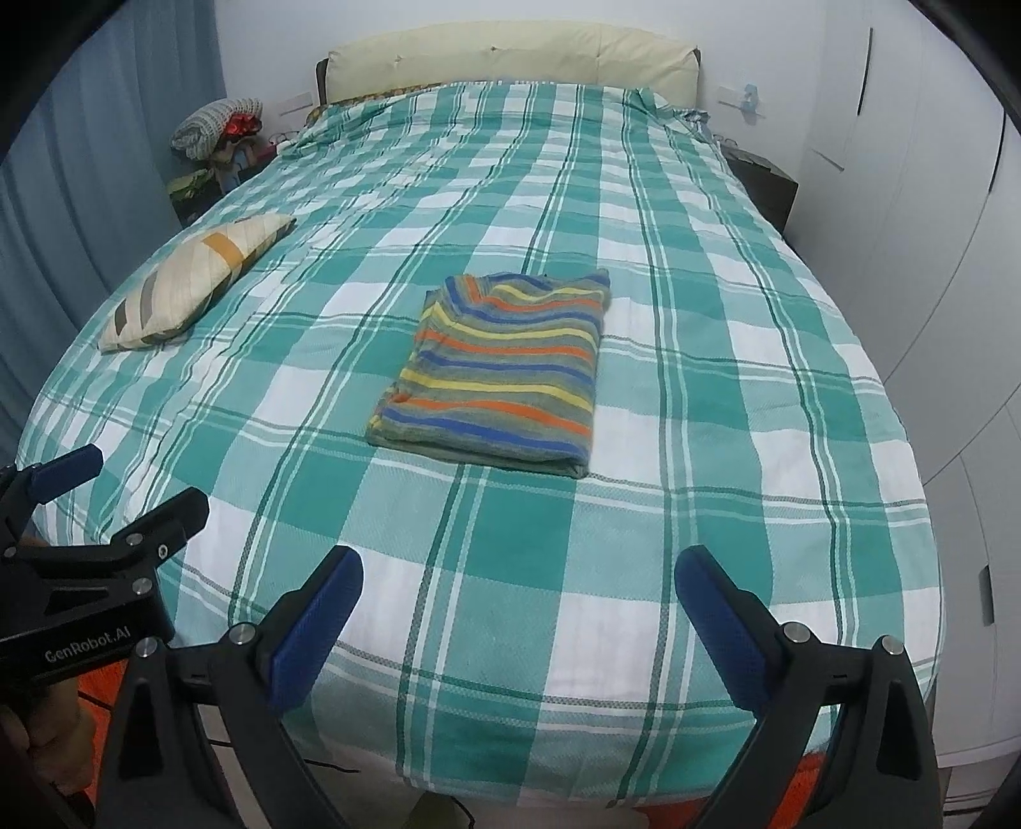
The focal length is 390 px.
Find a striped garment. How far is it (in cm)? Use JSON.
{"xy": [494, 384], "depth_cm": 34.9}
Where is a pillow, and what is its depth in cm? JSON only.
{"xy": [207, 263], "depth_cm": 45.2}
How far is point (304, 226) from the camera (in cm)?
60.2
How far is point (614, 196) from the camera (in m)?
0.64
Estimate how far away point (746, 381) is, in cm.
35.4
